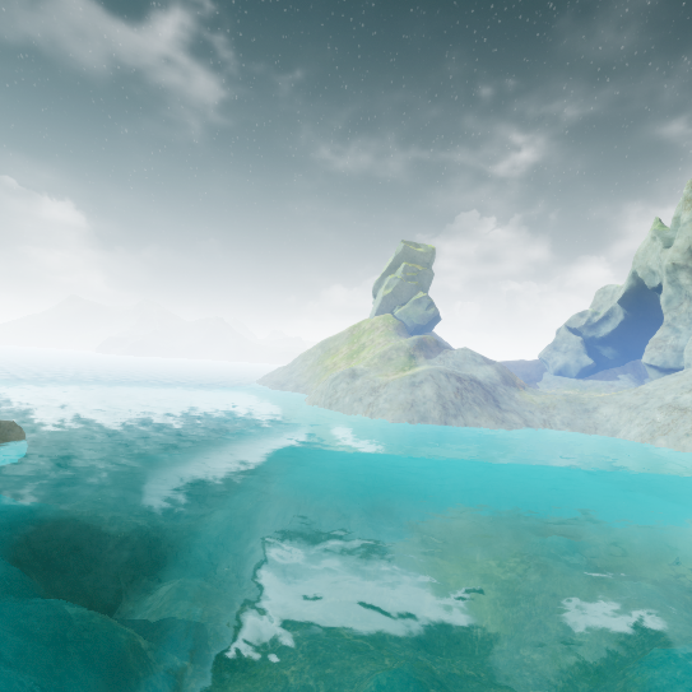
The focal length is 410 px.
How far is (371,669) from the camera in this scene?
42.9ft

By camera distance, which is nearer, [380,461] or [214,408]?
[380,461]

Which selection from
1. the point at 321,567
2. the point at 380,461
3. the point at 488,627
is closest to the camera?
the point at 488,627

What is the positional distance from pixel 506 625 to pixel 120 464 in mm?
38404

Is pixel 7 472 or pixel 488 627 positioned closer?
pixel 488 627

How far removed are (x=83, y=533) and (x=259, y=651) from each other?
1240cm

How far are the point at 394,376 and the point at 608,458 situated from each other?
719 inches

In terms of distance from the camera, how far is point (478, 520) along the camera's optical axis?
951 inches

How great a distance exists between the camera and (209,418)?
54276 millimetres

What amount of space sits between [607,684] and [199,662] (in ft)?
44.8

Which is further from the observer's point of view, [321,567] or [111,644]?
[321,567]

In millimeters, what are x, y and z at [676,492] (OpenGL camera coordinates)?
(20841, -9299, -25986)

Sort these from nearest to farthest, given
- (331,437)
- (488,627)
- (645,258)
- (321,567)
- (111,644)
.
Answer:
(111,644), (488,627), (321,567), (331,437), (645,258)

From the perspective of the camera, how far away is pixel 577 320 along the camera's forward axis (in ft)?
211

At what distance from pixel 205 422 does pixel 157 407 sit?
35.5 ft

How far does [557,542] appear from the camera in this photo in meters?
20.7

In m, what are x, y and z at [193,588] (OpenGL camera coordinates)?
(-7.25, -11.49, -19.10)

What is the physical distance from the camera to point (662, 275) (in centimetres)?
4875

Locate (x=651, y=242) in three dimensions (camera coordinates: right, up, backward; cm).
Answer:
(3796, 1274, -5133)

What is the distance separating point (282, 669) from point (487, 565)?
40.0ft

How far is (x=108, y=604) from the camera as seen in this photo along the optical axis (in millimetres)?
19469

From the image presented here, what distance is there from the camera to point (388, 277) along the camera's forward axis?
2710 inches

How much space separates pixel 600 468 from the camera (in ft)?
99.6
